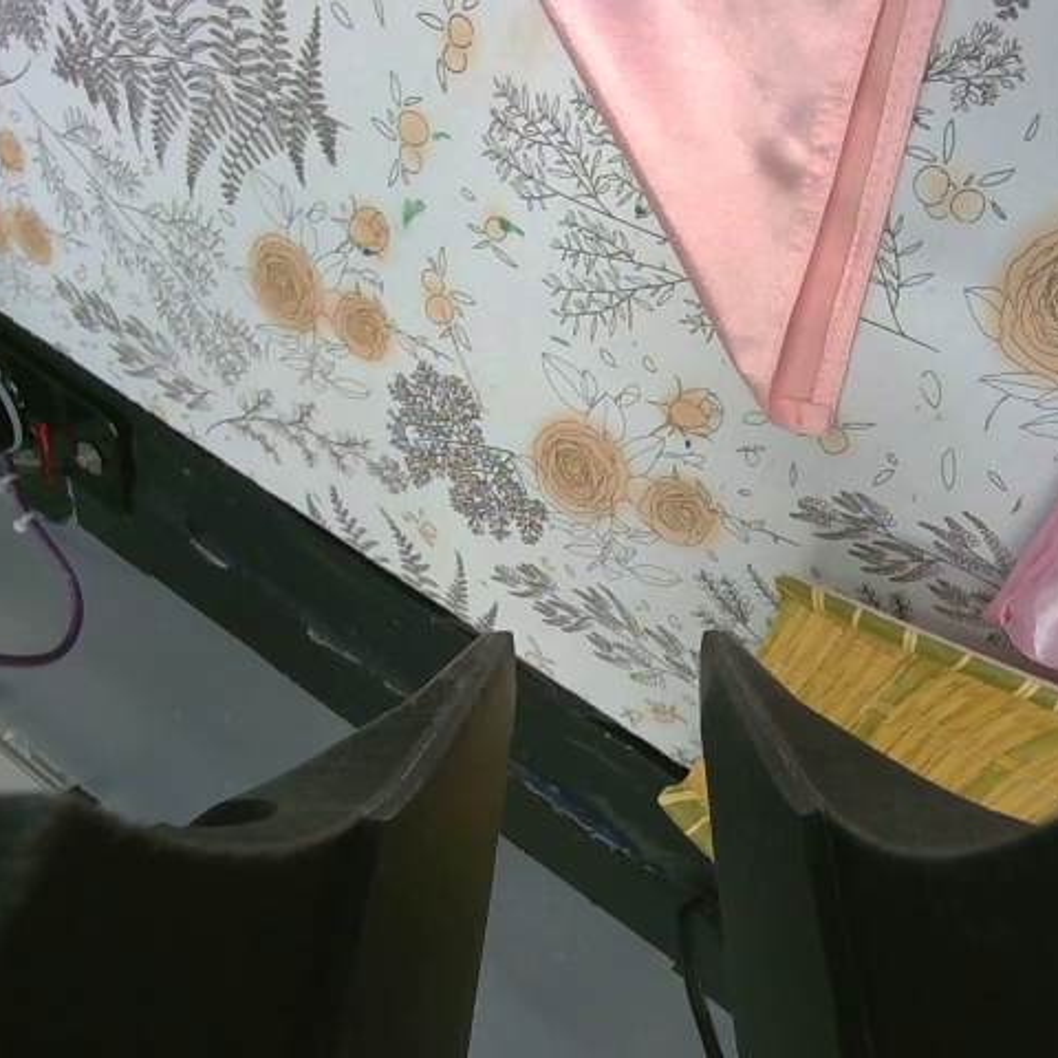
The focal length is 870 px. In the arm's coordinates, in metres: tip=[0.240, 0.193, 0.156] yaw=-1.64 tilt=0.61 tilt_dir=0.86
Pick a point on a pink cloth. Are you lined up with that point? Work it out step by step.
Pink cloth: pixel (757, 115)
Spot straight below the gripper: (847, 396)
Error right in the picture ≈ -0.031 m
Error up in the picture ≈ 0.075 m
Picture right, in the arm's axes = (cos(yaw), sin(yaw)) = (cos(-1.64), sin(-1.64)) = (-0.069, -0.998)
Picture up, in the arm's axes = (-sin(yaw), cos(yaw)) = (0.998, -0.069)
Move = error right × picture right + error up × picture up = -0.031 × (-0.069, -0.998) + 0.075 × (0.998, -0.069) = (0.077, 0.026) m
Goal = tip + move = (0.240, 0.193) + (0.077, 0.026) = (0.317, 0.219) m
Length of the move = √(0.077² + 0.026²) = 0.081 m
Lined up (within 0.02 m)? 0.081 ≥ 0.02, so no
